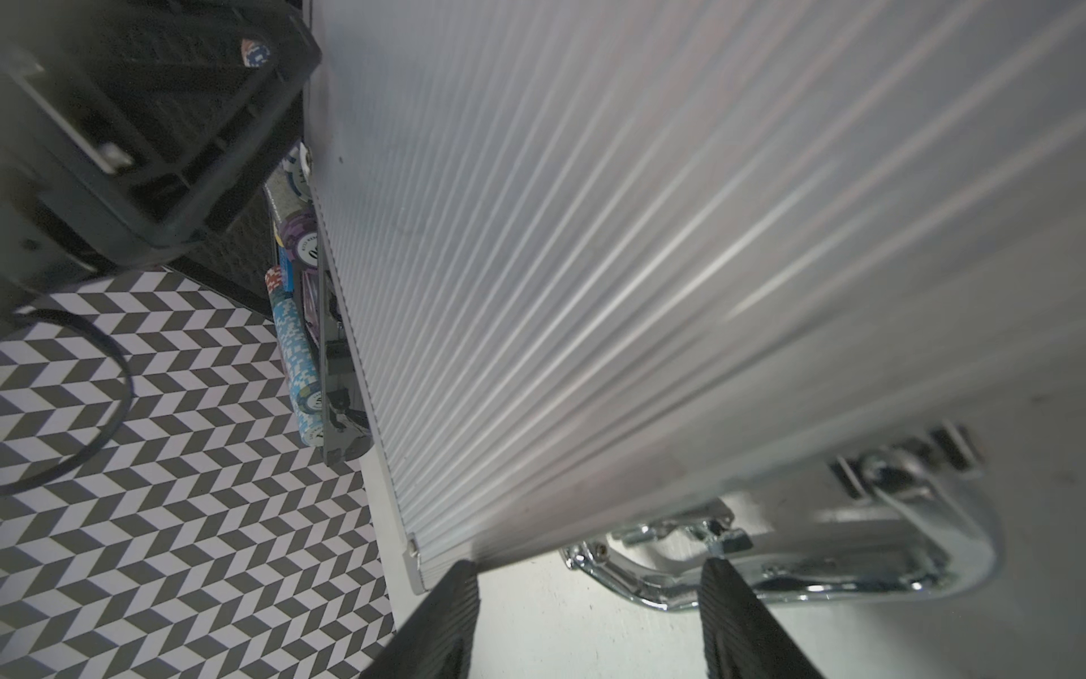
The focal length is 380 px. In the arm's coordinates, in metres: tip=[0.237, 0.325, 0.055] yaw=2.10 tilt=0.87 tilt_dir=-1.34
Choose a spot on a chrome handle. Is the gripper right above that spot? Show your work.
Chrome handle: pixel (831, 574)
Spot straight below the gripper: (556, 566)
Offset right in the image ≈ 0.046 m
Offset up in the image ≈ 0.003 m
Image right, in the arm's axes = (cos(yaw), sin(yaw)) = (cos(2.10), sin(2.10)) = (-0.505, 0.863)
Image up, in the arm's axes = (-sin(yaw), cos(yaw)) = (-0.863, -0.505)
Move = offset right × image right + offset up × image up = 0.046 × (-0.505, 0.863) + 0.003 × (-0.863, -0.505) = (-0.026, 0.038) m
New position = tip + move = (0.237, 0.325) + (-0.026, 0.038) = (0.211, 0.363) m
Distance to move = √((-0.026)² + 0.038²) = 0.046 m
Lined up (within 0.02 m)? 0.046 ≥ 0.02, so no
